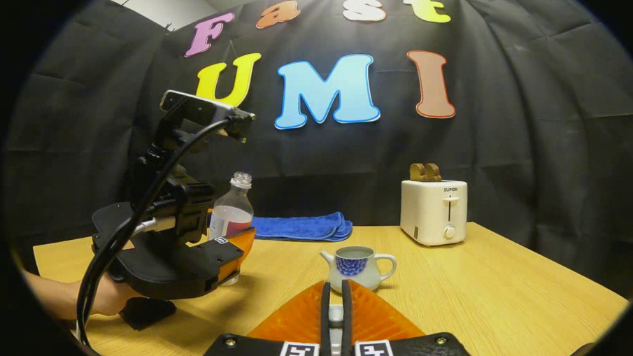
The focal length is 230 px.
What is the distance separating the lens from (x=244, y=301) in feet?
0.835

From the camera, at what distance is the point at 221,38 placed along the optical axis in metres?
0.846

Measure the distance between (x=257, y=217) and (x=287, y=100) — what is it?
47.6 centimetres

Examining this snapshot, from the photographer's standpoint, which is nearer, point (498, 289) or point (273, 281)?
point (498, 289)

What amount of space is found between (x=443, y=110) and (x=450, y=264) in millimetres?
586

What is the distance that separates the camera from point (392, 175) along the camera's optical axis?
684mm

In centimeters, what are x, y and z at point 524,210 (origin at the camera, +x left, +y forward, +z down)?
(-66.0, 47.5, 11.2)

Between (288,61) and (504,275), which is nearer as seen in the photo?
(504,275)

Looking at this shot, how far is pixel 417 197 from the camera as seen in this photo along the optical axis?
496 millimetres

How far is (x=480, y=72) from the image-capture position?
1.988 feet

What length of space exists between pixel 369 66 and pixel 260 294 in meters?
0.825

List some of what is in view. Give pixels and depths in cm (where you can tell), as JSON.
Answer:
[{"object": "white toaster", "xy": [434, 211], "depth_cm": 43.7}, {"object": "wooden table", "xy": [514, 305]}, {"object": "teapot lid", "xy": [338, 314]}, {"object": "folded blue towel", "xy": [301, 227], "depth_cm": 60.9}, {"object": "cable", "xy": [116, 250]}]

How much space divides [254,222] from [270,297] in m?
0.411

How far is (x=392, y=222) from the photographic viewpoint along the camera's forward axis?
684mm

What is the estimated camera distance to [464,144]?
0.637 metres

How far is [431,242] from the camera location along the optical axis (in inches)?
17.19

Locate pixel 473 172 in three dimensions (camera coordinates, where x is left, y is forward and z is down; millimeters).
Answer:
(-536, 628, -27)

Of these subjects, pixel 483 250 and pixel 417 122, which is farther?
pixel 417 122
